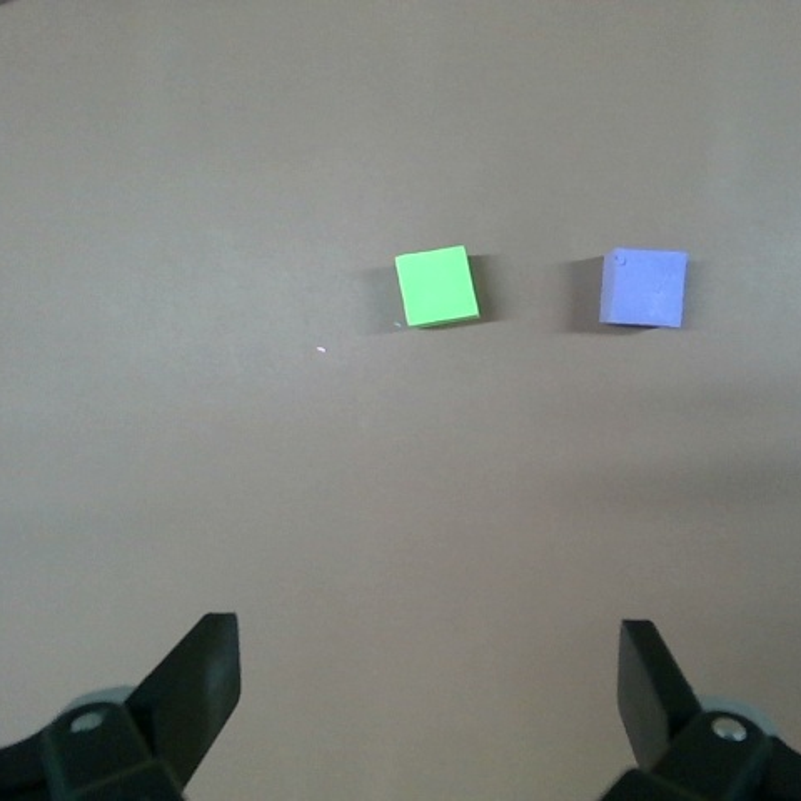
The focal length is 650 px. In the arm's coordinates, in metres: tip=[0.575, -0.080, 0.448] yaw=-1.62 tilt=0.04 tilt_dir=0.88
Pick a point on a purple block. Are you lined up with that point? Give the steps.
Purple block: pixel (641, 279)
Where the gripper would land: (474, 441)
Offset right in the picture ~ 0.144 m
Offset up in the picture ~ 0.139 m
Picture right, in the arm's axes = (cos(yaw), sin(yaw)) = (cos(-1.62), sin(-1.62)) = (-0.049, -0.999)
Picture up, in the arm's axes = (-sin(yaw), cos(yaw)) = (0.999, -0.049)
Move = offset right * picture right + offset up * picture up = 0.144 * (-0.049, -0.999) + 0.139 * (0.999, -0.049) = (0.132, -0.151) m
Target = tip + move = (0.575, -0.080) + (0.132, -0.151) = (0.707, -0.231) m
Length of the move = sqrt(0.132**2 + (-0.151)**2) = 0.201 m
Lined up (within 0.02 m)? 0.201 >= 0.02, so no
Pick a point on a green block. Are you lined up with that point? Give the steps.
Green block: pixel (434, 276)
Where the gripper would land: (474, 441)
Offset right in the picture ~ -0.028 m
Offset up in the picture ~ 0.147 m
Picture right, in the arm's axes = (cos(yaw), sin(yaw)) = (cos(-1.62), sin(-1.62)) = (-0.049, -0.999)
Picture up, in the arm's axes = (-sin(yaw), cos(yaw)) = (0.999, -0.049)
Move = offset right * picture right + offset up * picture up = -0.028 * (-0.049, -0.999) + 0.147 * (0.999, -0.049) = (0.148, 0.021) m
Target = tip + move = (0.575, -0.080) + (0.148, 0.021) = (0.723, -0.059) m
Length of the move = sqrt(0.148**2 + 0.021**2) = 0.149 m
Lined up (within 0.02 m)? 0.149 >= 0.02, so no
